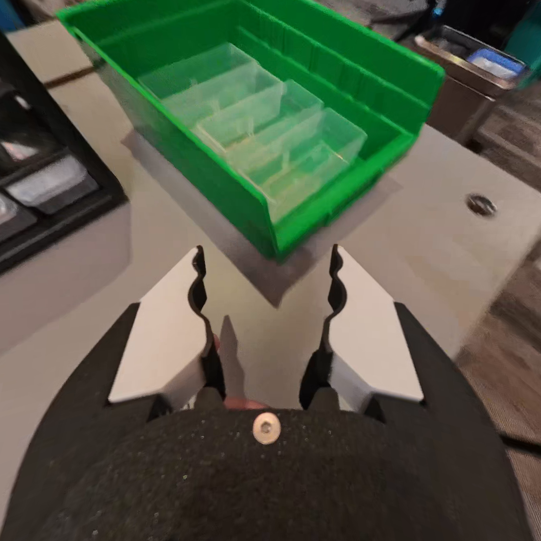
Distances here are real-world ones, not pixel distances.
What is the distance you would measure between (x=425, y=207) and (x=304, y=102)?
0.638 ft

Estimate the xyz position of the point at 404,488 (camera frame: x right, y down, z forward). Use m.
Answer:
(0.025, 0.040, 0.042)

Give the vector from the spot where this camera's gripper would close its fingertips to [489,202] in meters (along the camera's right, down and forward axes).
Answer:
(0.261, -0.067, 0.118)

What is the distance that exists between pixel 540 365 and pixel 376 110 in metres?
1.147

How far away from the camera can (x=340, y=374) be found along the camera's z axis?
0.228 feet

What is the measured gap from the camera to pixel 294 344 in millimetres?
200

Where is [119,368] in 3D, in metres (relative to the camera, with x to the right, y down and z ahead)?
(-0.044, 0.028, 0.066)

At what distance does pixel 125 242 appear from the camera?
0.232 m

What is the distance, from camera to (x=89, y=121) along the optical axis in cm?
29.9

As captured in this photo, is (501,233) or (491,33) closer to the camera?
(501,233)

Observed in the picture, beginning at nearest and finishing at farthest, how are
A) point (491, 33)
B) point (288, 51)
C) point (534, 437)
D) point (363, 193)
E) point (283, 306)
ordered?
point (283, 306)
point (363, 193)
point (288, 51)
point (534, 437)
point (491, 33)

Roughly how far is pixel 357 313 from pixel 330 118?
0.878ft

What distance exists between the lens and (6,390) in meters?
0.177

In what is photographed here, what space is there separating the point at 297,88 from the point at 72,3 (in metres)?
2.380

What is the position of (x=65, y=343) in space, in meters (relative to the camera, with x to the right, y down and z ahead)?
(-0.174, 0.062, 0.192)

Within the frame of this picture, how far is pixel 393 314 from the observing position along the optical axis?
8.5 cm

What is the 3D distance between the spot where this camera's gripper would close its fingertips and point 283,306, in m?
0.078

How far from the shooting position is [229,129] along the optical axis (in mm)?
273

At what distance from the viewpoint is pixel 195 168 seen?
203mm

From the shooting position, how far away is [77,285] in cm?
21.3

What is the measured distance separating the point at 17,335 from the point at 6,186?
0.123 m

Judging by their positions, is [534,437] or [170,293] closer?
[170,293]

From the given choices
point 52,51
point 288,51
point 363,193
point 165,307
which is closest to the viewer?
point 165,307

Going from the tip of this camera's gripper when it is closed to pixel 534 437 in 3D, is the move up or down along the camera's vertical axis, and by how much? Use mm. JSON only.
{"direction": "down", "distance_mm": 552}

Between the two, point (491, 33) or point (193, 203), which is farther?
point (491, 33)

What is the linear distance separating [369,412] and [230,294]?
0.166 metres

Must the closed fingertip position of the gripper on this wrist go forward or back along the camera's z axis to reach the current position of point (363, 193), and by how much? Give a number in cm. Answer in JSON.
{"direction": "forward", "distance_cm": 8.3}
